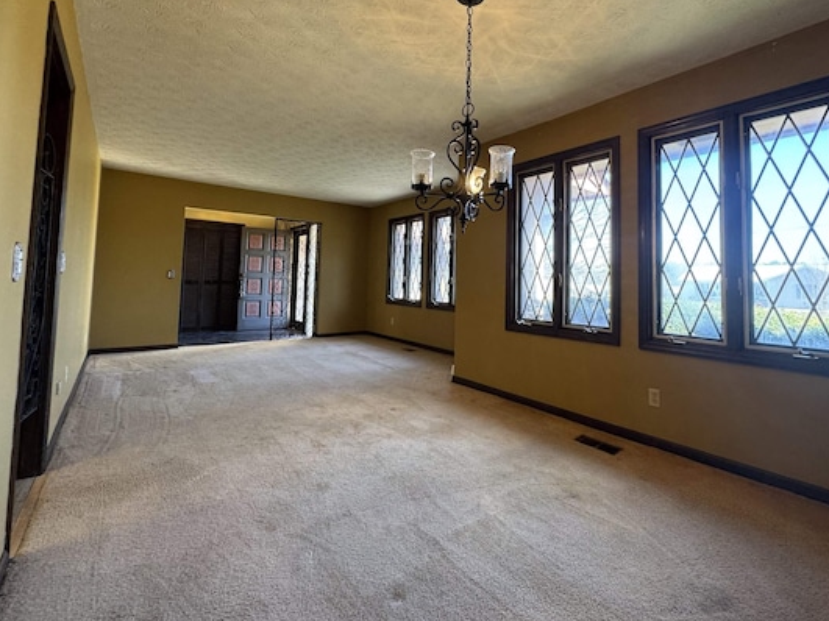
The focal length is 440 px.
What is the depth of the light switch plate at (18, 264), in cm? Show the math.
Edges: (19, 241), (16, 282)
True span ≈ 14.9 cm
Span in the image = √((19 - 16)² + (282 - 241)²) = 41 px
Depth = focal length · true span / span in the image = 440 · 14.9 / 41 = 159.9 cm
